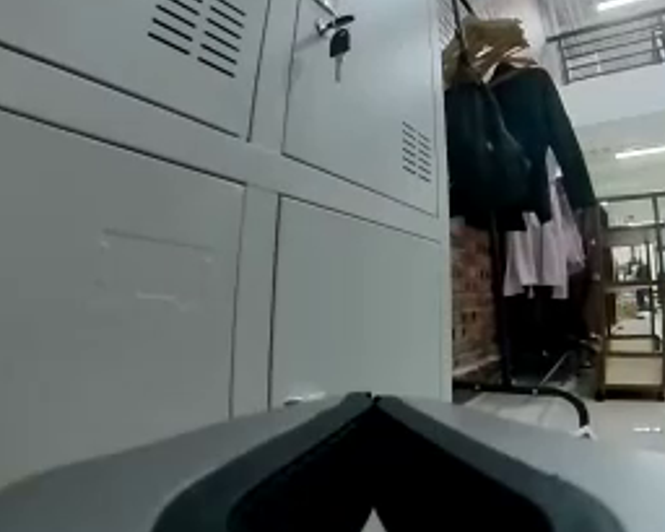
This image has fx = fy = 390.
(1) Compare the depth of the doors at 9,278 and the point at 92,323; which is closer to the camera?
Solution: The doors at 9,278, I think.
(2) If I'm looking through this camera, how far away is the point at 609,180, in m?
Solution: About 3.565 m.
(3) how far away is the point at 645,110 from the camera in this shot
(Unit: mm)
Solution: Approximately 3183 mm.
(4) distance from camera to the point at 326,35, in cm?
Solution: The point at 326,35 sits about 32.5 cm away.
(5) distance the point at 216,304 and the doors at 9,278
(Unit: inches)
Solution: I'd say 4.5 in.
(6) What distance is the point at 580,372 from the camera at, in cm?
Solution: Approximately 172.7 cm.
